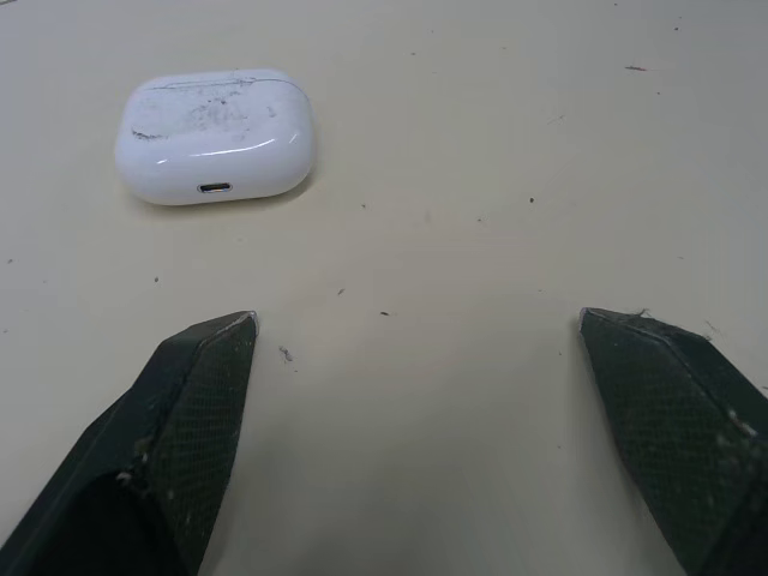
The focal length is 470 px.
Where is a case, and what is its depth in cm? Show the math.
Pixel: (216, 135)
Edges: (115, 146), (313, 128)
Apparent span = sqrt((313 - 115)^2 + (146 - 128)^2) = 199 px
Real span: about 4.7 cm
Depth = focal length * real span / apparent span = 470 * 4.7 / 199 = 11.1 cm
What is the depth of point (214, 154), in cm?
10.9
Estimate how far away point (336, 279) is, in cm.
11.2
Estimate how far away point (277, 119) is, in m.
0.114
